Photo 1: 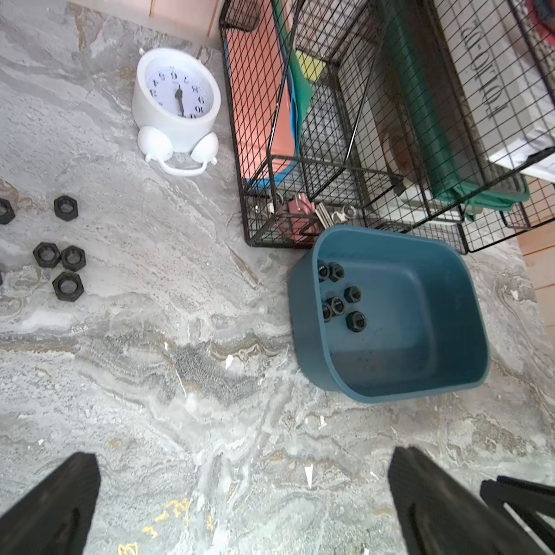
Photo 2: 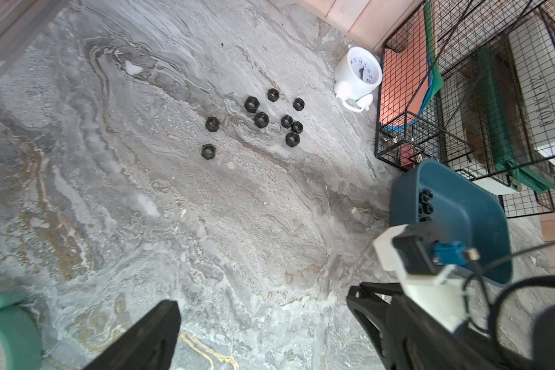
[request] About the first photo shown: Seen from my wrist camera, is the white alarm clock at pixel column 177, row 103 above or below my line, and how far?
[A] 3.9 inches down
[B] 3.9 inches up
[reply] B
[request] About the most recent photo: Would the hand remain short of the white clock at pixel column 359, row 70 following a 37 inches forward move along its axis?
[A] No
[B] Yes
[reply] A
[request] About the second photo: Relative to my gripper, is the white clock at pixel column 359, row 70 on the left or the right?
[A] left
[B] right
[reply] B
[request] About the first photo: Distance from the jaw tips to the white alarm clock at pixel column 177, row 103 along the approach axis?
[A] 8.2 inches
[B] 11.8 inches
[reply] B
